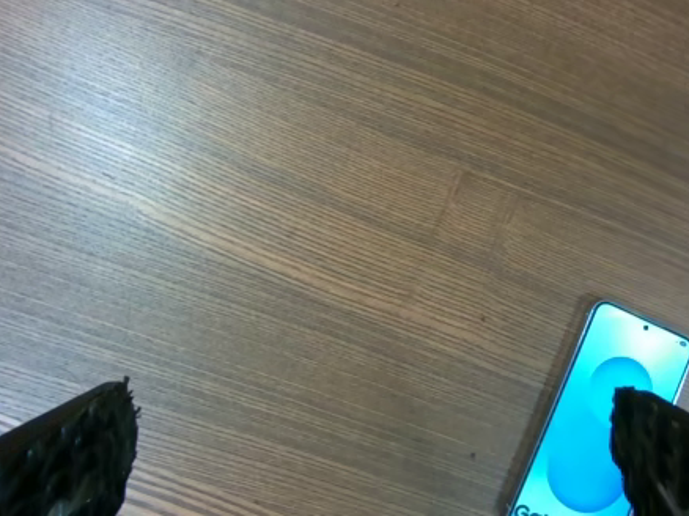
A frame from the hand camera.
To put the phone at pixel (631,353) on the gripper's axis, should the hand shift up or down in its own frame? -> down
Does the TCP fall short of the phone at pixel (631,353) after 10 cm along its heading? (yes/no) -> yes
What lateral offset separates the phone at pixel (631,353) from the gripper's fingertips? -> right 0.150 m
